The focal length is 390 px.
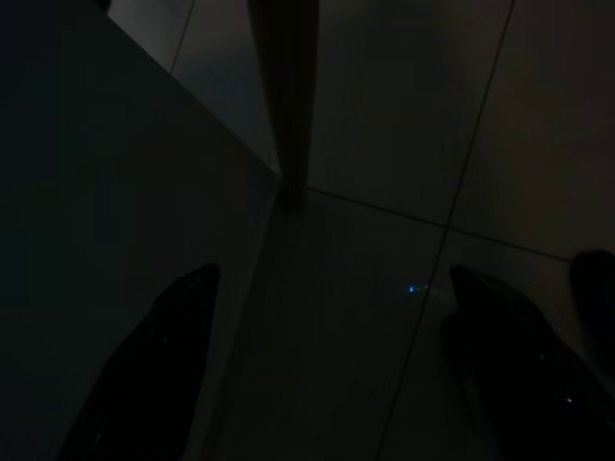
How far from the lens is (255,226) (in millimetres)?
614

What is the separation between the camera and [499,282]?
0.310ft

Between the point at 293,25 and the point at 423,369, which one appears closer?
the point at 293,25

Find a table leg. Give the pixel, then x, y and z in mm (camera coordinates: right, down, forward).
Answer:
(286, 95), at (-17, -111, 314)

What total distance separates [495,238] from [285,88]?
462 millimetres

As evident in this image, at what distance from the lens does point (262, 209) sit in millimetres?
628

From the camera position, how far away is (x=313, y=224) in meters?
0.662

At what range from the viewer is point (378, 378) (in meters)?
0.628

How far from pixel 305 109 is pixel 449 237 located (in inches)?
15.21

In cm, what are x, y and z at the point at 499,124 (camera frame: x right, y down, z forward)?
(31.5, -17.7, 62.9)

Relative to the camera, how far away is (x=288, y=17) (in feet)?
0.758

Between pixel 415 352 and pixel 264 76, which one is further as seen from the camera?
pixel 415 352

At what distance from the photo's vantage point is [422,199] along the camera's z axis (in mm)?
638

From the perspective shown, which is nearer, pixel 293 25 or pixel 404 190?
pixel 293 25

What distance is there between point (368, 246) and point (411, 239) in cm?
7.2

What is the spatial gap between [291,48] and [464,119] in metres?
0.472

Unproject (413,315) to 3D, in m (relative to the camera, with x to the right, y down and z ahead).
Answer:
(0.173, 0.137, 0.627)

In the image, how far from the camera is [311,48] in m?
0.270
